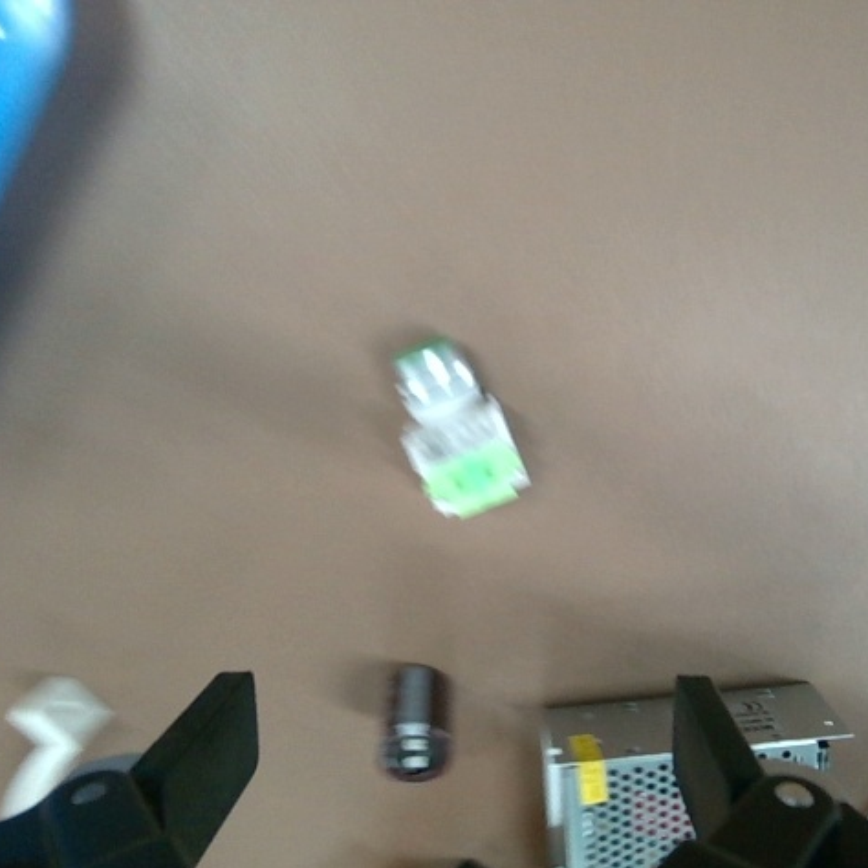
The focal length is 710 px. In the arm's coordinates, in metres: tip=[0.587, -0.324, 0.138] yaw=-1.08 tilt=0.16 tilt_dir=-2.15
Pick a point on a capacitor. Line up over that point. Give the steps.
Capacitor: pixel (414, 720)
Where the gripper would land: (459, 523)
Error right in the picture ≈ -0.020 m
Error up in the picture ≈ -0.067 m
Picture right, in the arm's axes = (cos(yaw), sin(yaw)) = (cos(-1.08), sin(-1.08)) = (0.471, -0.882)
Picture up, in the arm's axes = (-sin(yaw), cos(yaw)) = (0.882, 0.471)
Move = error right × picture right + error up × picture up = -0.020 × (0.471, -0.882) + (-0.067) × (0.882, 0.471) = (-0.069, -0.014) m
Goal = tip + move = (0.587, -0.324) + (-0.069, -0.014) = (0.518, -0.338) m
Length of the move = √((-0.069)² + (-0.014)²) = 0.070 m
Lined up before the move (within 0.02 m)? 0.070 ≥ 0.02, so no
